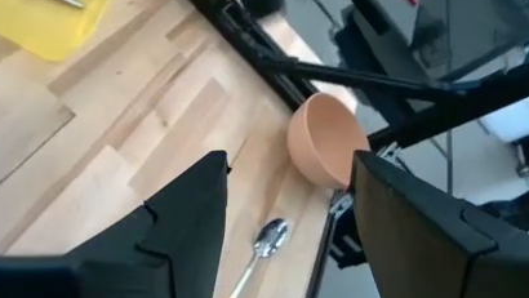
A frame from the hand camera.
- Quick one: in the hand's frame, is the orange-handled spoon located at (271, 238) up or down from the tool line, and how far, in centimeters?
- Down by 29.6 cm.
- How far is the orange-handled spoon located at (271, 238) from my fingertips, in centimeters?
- 45.0 cm.
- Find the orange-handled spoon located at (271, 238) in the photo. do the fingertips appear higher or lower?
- Higher.
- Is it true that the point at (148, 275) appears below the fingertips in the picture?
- Yes.
